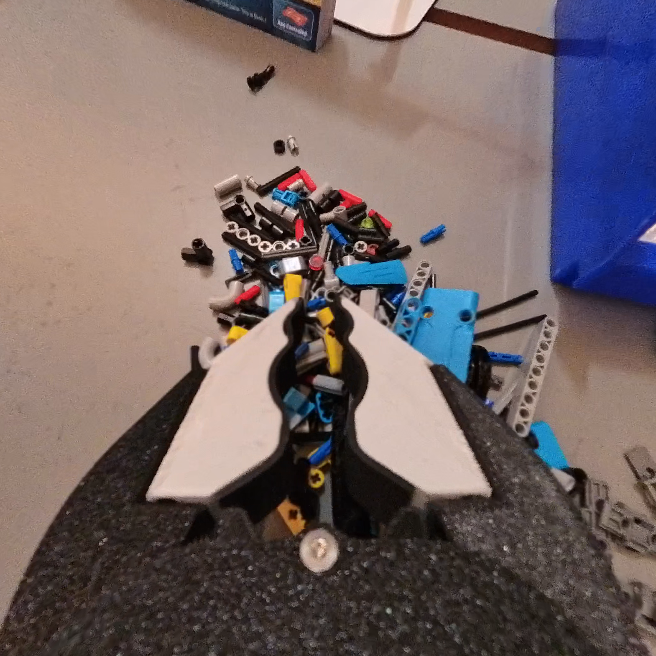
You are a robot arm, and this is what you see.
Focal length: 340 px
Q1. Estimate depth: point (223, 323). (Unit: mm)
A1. 175 mm

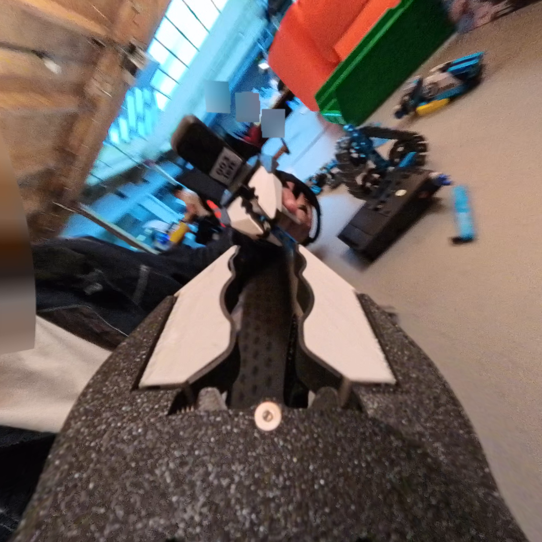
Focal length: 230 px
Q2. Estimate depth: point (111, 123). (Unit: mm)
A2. 4569 mm

